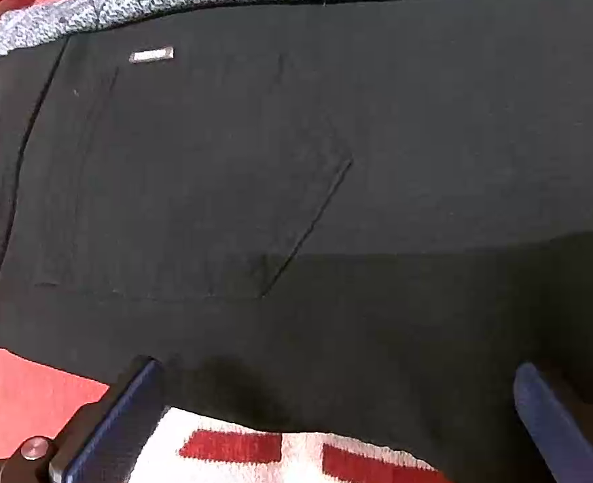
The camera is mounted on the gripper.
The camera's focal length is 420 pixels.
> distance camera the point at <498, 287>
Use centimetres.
11.6 centimetres
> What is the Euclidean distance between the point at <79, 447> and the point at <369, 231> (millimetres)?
102 millimetres
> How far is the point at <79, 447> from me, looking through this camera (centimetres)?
7.2 centimetres
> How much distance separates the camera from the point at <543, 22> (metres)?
0.125 metres
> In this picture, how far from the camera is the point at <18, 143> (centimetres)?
16.2 centimetres
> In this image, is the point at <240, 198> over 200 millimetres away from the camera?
Nope
